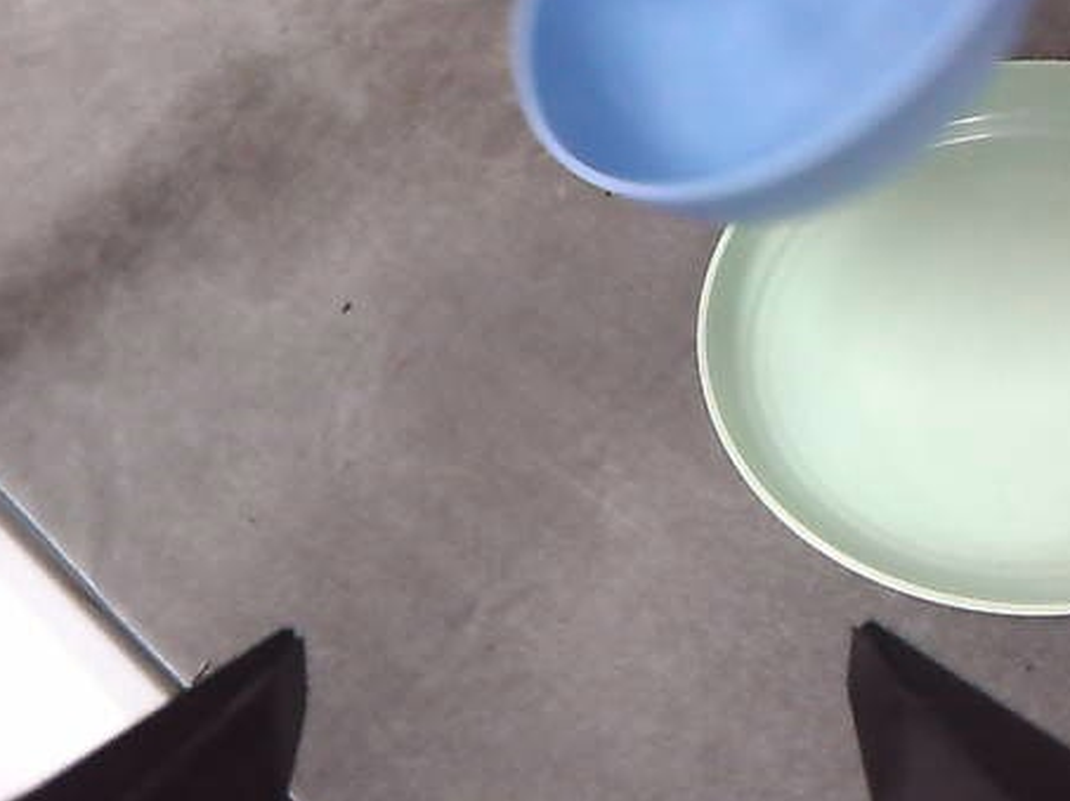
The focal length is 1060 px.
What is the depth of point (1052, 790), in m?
0.084
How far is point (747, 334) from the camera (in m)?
0.383
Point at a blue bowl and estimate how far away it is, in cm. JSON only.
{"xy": [754, 31], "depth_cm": 31.6}
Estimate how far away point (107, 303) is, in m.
0.495
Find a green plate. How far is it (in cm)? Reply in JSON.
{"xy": [1016, 383], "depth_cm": 35.2}
